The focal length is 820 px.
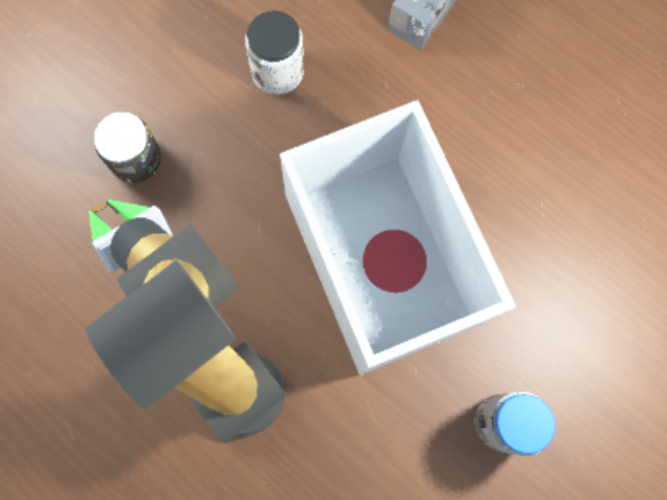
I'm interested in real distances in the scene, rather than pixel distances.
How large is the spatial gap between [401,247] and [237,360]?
16.82 inches

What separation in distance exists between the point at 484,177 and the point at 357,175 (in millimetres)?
203

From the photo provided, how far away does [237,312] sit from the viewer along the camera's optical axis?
125.9 centimetres

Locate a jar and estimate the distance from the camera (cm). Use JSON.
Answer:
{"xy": [515, 424], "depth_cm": 109.7}

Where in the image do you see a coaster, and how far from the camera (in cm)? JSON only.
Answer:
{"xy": [394, 260], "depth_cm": 127.3}

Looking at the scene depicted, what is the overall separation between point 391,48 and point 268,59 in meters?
0.251

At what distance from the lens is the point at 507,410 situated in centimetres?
110.0

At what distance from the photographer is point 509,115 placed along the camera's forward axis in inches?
52.39

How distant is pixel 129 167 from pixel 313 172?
277 mm

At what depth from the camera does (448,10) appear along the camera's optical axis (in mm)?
1359

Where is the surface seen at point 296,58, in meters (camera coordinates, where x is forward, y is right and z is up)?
(1.224, -0.056, 0.292)

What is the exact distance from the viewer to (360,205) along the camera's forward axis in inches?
50.91

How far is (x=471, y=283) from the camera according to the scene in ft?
3.841

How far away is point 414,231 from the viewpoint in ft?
4.223

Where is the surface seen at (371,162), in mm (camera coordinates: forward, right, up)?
(1267, 59, 136)

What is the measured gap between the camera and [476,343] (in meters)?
1.259
